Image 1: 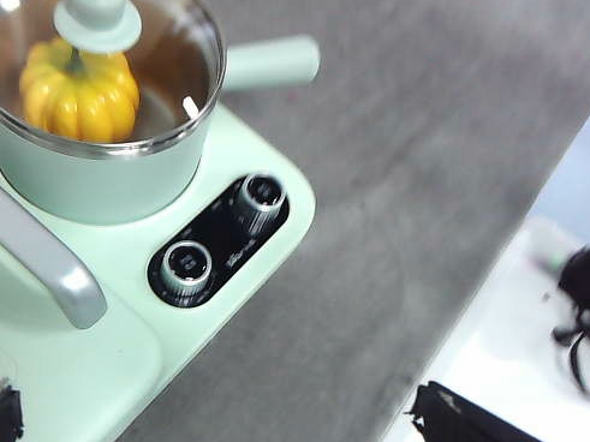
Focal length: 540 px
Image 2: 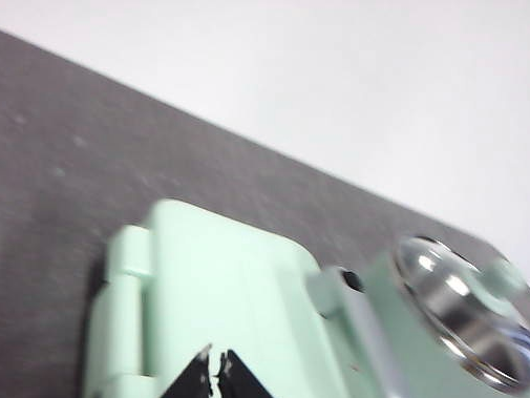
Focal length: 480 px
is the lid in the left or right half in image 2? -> right
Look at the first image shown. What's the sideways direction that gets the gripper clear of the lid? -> right
